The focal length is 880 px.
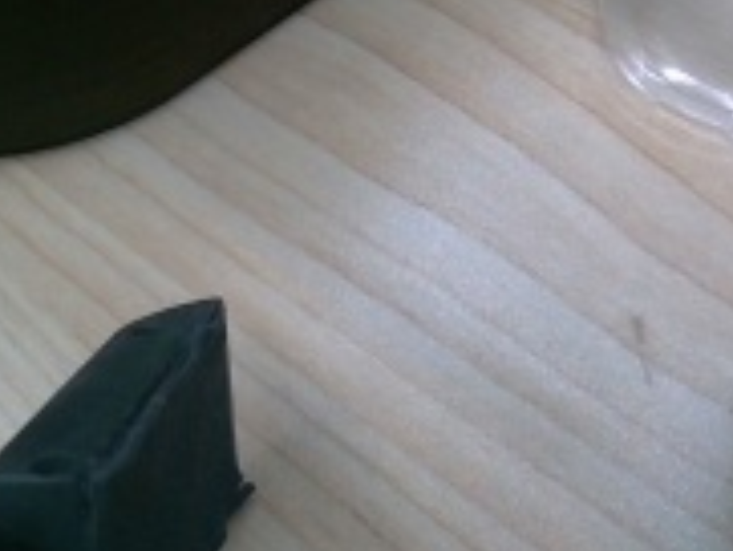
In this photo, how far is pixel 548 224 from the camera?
12.0 centimetres

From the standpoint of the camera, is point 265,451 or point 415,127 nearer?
point 265,451

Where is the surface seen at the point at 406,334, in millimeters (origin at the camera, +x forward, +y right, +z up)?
(113, 5, -8)

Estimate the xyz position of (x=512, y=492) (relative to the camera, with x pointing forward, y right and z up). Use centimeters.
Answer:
(10.2, 1.7, -2.5)

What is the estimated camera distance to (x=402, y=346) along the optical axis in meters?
0.11

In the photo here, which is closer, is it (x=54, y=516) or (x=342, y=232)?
(x=54, y=516)

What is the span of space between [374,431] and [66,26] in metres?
0.06

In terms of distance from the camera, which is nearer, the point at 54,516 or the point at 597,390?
the point at 54,516

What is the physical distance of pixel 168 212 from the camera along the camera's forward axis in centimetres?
12.6

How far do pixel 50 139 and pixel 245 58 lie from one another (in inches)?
1.24

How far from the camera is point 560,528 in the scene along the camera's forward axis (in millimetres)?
99

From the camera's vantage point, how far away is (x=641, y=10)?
12.3 centimetres

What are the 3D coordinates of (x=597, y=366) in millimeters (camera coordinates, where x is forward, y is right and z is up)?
(109, 29, -12)

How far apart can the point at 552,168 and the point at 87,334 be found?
67mm

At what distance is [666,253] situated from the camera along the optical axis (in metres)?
0.12

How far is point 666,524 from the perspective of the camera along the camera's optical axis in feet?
0.32

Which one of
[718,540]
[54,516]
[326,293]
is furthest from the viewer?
[326,293]

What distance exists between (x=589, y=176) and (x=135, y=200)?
0.07 m

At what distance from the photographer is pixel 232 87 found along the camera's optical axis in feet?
0.45

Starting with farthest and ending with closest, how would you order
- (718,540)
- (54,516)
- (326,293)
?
(326,293)
(718,540)
(54,516)

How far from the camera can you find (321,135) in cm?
13.1

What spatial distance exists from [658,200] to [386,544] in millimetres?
61
